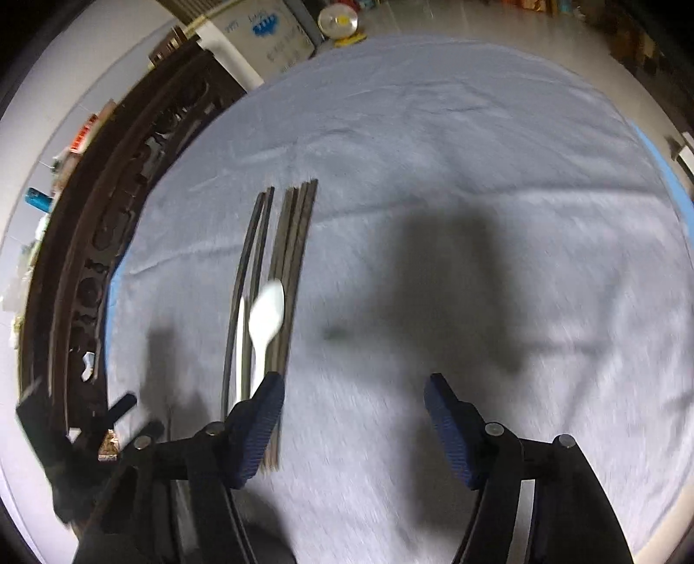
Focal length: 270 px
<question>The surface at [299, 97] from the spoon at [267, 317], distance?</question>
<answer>30.3 centimeters</answer>
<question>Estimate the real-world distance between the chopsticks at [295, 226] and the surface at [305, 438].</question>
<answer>16.4 centimeters</answer>
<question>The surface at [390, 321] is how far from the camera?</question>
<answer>16.5 centimeters</answer>
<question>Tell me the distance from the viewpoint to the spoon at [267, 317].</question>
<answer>19.1 centimeters</answer>
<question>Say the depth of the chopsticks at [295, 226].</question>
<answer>21.1 centimeters</answer>
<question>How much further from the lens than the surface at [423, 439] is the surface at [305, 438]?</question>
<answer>2.6 centimeters</answer>
